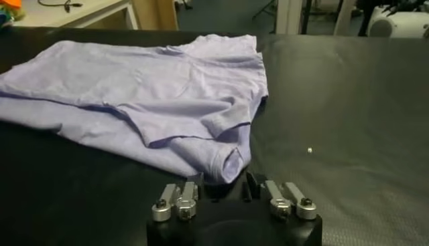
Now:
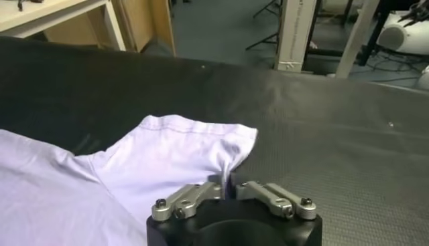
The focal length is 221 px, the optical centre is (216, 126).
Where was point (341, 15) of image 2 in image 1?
[334, 13]
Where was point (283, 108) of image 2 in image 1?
[270, 46]
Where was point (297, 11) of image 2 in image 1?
[288, 4]
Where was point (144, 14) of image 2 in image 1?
[153, 19]
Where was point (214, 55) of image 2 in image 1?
hidden
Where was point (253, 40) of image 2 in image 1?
hidden
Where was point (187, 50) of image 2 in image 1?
hidden
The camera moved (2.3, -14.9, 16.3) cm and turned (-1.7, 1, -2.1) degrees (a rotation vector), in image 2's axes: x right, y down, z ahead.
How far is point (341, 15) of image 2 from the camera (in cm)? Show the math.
In image 1: (334, 13)
Lens distortion: small
Without the rotation = (334, 13) rotated by (1.7, -1, 2.1) degrees = (335, 10)
Shift in x = 335 - 341 = -6 px, too small to triangulate
Depth by eye ≈ 240.3 cm
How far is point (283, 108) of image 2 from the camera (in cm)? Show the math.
In image 1: (270, 46)
Lens distortion: small
Without the rotation = (270, 46) rotated by (1.7, -1, 2.1) degrees = (270, 41)
Shift in y = 41 - 108 = -67 px
Pixels from centre = 41 - 126 = -85 px
Depth = (focal length · move down - pixels from centre · move ahead) / shift = (221 · (-14.9) - (-85) · 16.3) / (-67) = (-3292.9 - (-1385.5)) / (-67) = -1907.4 / (-67) = 28.5 cm
